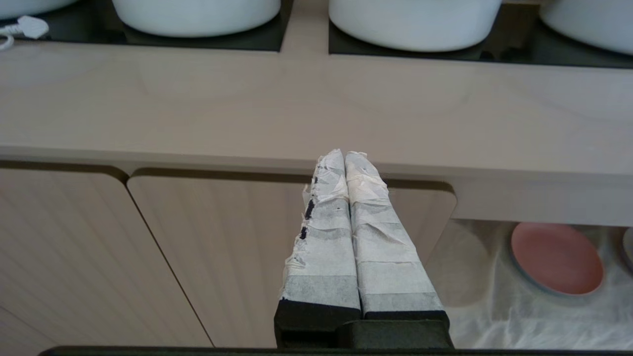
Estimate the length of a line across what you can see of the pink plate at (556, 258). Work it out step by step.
True span ≈ 20.2 cm
Opposite edges: (513, 257), (601, 261)
Span in pixels = √((601 − 513)² + (261 − 257)²) = 88 px
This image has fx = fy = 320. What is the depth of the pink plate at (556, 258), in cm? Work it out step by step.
Depth = focal length × true span ÷ span in pixels = 320 × 20.2 ÷ 88 = 73.5 cm
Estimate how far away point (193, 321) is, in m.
0.613
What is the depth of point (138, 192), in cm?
35.2
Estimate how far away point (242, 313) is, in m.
0.567
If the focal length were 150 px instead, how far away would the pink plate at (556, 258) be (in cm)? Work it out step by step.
Depth = focal length × true span ÷ span in pixels = 150 × 20.2 ÷ 88 = 34.4 cm
